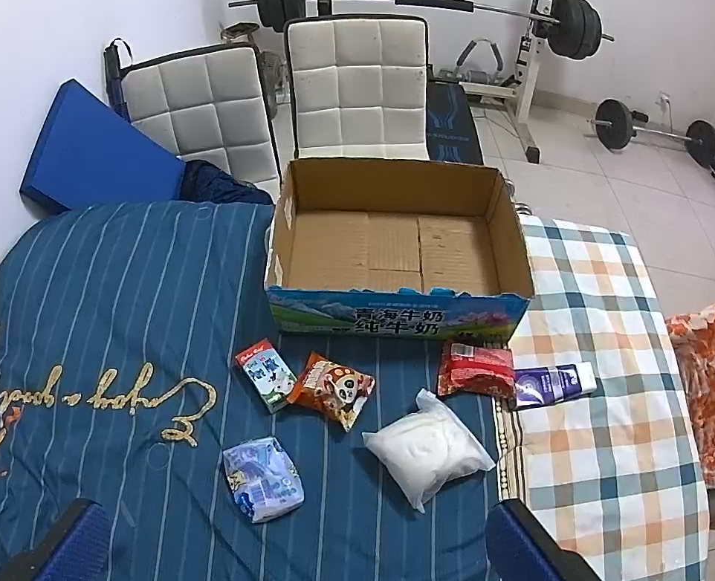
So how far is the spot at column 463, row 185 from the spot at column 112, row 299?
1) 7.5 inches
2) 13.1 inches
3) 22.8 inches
3)
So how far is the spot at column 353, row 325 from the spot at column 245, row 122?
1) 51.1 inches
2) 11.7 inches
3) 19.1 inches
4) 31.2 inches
4)
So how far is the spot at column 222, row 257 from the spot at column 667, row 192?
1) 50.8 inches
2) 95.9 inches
2)
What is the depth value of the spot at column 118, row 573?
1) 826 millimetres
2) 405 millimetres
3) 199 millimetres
2)
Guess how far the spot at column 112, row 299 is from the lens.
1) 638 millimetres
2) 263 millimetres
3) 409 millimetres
1)
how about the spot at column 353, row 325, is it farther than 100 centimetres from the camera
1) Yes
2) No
2)
